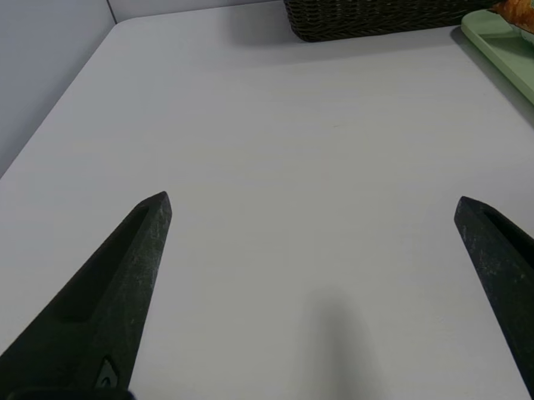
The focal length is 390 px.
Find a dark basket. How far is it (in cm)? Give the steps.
Position in the image: (326, 19)
Edges: (289, 20), (460, 20)
Size in the image = 460 - 289 = 171 px
Real size ~ 19.1 cm
Depth = focal length * real size / size in the image = 390 * 19.1 / 171 = 43.6 cm
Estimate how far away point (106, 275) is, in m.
0.084
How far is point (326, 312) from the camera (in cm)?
19.7
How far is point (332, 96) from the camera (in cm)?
34.9
